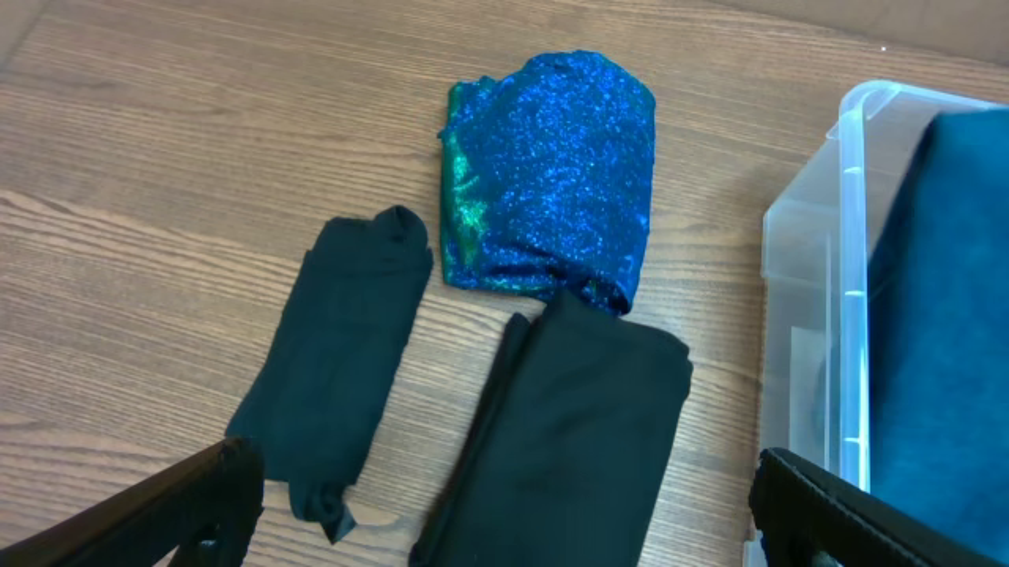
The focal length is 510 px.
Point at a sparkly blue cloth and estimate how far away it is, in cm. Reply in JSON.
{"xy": [547, 134], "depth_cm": 37.9}
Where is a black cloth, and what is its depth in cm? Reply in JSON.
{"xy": [312, 403], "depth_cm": 35.2}
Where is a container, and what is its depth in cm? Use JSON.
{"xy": [825, 219], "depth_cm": 33.8}
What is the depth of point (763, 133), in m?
0.474
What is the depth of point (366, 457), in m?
0.359
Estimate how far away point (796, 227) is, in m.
0.384
